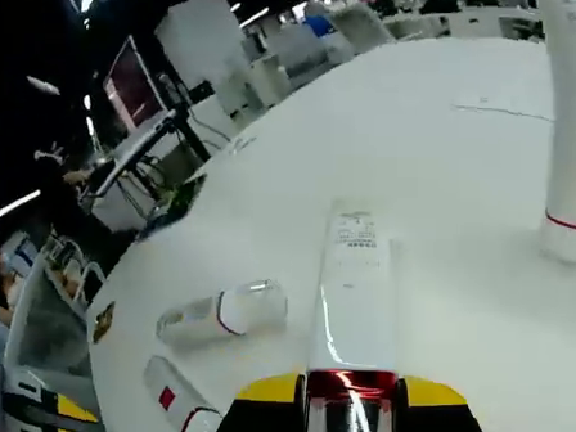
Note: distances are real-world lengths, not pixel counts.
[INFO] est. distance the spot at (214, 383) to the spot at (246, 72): 4066 mm
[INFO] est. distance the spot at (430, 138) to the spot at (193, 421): 326 mm
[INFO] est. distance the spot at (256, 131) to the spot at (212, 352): 442 mm
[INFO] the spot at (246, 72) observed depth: 3540 mm
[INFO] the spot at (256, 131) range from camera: 537 mm
